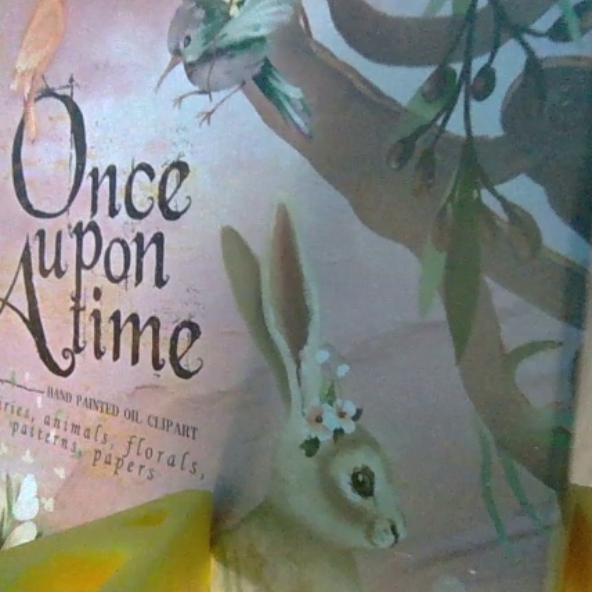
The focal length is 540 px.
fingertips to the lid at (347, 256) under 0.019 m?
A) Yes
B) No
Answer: B)
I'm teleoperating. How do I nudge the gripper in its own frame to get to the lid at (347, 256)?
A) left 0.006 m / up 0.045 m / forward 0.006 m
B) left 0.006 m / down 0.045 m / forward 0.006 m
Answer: A)
